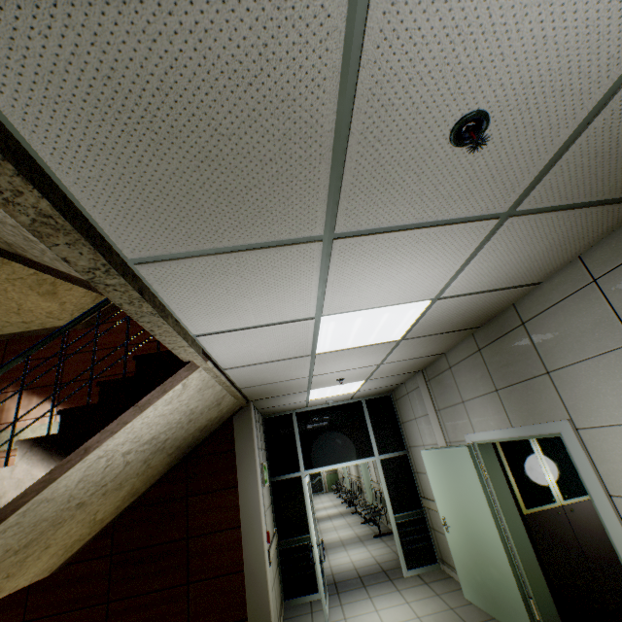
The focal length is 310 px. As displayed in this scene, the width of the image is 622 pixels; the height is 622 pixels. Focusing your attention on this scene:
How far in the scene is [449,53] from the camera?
918 mm

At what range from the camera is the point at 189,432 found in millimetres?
3934

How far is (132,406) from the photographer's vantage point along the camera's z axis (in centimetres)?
245

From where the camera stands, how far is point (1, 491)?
7.16ft

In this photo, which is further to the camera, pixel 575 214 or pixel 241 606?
pixel 241 606

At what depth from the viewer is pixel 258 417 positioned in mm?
6090

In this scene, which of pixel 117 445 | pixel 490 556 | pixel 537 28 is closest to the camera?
pixel 537 28

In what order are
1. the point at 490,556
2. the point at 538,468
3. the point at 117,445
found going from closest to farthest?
the point at 117,445, the point at 490,556, the point at 538,468

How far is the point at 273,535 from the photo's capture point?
17.6ft

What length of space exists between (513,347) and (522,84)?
2785 millimetres

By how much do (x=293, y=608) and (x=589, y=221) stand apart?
699 cm

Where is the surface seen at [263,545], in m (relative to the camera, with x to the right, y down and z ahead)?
(-0.65, 3.22, 4.27)

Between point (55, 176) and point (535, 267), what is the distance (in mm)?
2931

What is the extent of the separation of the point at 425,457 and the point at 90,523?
4832 millimetres

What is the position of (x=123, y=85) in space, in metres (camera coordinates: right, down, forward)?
(-0.51, -0.61, 0.84)

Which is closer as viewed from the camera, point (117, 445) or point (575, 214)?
point (575, 214)

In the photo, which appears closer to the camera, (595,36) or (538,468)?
(595,36)

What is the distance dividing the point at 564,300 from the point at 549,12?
91.3 inches

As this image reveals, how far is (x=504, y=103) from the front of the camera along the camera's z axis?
1.10 m

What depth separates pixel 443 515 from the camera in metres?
4.92

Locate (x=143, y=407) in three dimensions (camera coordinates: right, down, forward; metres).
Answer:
(-1.40, 0.81, 2.59)

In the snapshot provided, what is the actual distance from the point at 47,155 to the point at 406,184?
4.28 ft

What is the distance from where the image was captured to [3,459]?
464 centimetres
